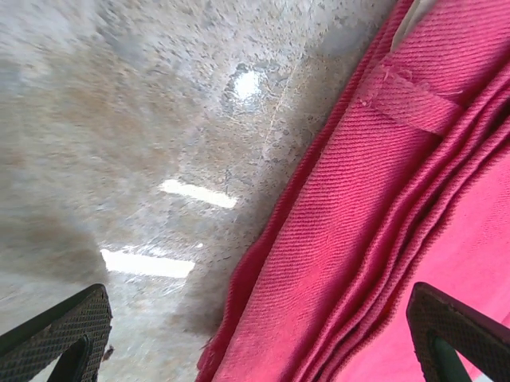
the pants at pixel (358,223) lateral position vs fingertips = Right: 0.035 m
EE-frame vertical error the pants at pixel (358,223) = Up: 0.015 m
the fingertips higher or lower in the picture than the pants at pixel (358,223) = Lower
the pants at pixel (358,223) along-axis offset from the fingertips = 0.022 m
